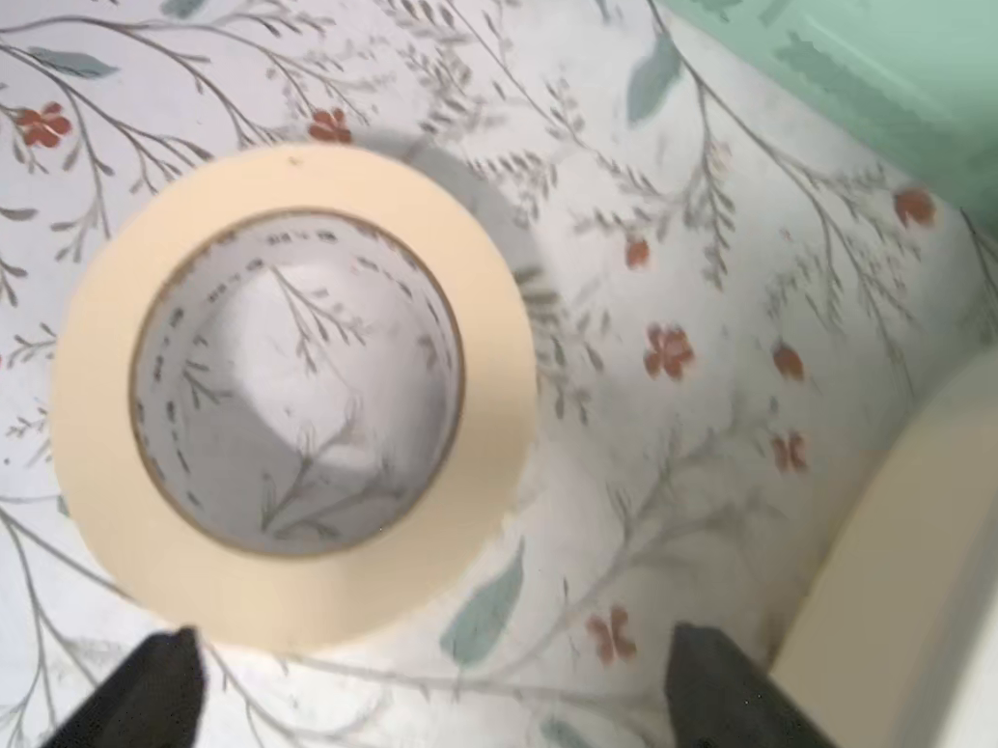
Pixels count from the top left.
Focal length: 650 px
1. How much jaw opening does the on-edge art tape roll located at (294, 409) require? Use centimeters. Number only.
11.5
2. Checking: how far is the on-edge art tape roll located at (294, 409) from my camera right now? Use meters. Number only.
0.190
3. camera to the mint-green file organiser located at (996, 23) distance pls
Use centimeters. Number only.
17.5
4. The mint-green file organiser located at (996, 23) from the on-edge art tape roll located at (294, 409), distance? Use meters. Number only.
0.217
